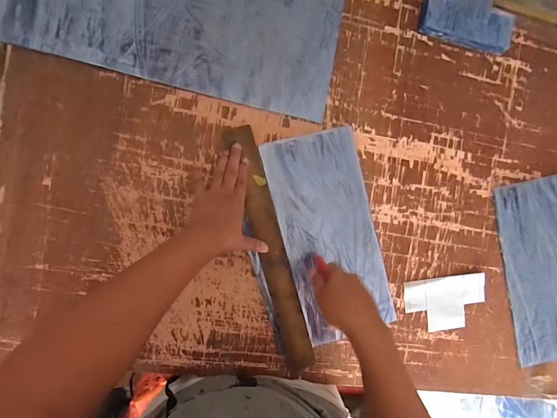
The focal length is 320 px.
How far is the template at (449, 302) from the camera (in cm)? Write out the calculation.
Opposite edges: (404, 309), (485, 298)
Real size ≈ 16.1 cm
Size in pixels = √((485 − 404)² + (309 − 298)²) = 82 px
Depth = focal length × real size / size in pixels = 320 × 16.1 / 82 = 62.8 cm
